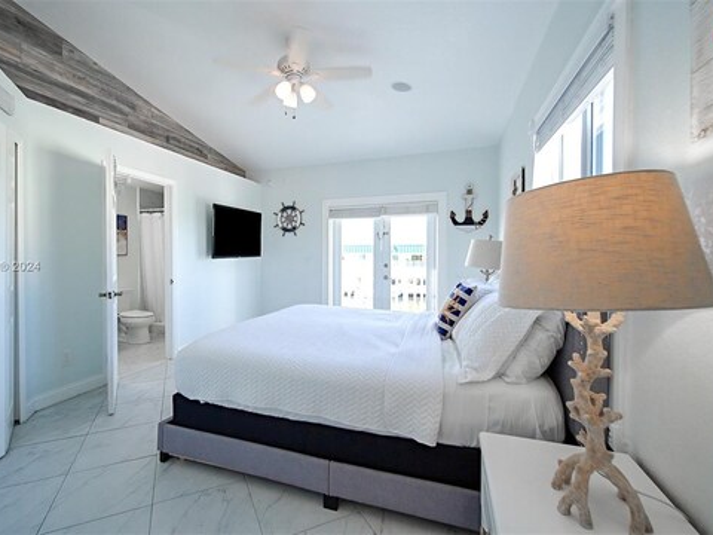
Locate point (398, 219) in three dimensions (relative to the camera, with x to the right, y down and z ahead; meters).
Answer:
(0.54, -0.67, 4.86)

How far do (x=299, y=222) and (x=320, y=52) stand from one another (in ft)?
8.67

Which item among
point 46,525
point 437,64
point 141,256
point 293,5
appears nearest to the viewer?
point 46,525

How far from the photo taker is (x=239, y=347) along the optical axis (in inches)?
72.6

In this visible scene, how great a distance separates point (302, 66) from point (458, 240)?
2794mm

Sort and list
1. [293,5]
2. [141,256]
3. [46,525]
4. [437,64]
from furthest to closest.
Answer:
[141,256]
[437,64]
[293,5]
[46,525]

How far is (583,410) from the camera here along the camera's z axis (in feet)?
2.88

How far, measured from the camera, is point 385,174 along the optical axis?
477 centimetres

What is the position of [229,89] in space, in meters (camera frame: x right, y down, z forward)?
(-1.29, -1.77, 3.36)

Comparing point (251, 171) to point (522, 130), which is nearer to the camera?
point (522, 130)

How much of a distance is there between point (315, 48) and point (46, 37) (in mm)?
2226

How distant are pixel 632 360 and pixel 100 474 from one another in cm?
245

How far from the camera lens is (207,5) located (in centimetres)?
241

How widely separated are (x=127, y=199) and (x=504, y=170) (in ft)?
16.7

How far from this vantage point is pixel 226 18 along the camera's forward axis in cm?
250

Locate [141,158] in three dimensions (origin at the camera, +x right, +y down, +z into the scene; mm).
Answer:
(-2115, -1067, 3202)

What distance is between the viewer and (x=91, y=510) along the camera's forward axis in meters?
1.51

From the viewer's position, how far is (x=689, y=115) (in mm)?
912

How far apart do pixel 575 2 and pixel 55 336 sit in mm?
4067

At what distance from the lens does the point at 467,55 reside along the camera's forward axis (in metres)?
2.75

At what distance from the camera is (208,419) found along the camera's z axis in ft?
5.85

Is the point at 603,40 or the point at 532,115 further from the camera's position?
the point at 532,115

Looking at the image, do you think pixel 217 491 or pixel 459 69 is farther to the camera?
pixel 459 69
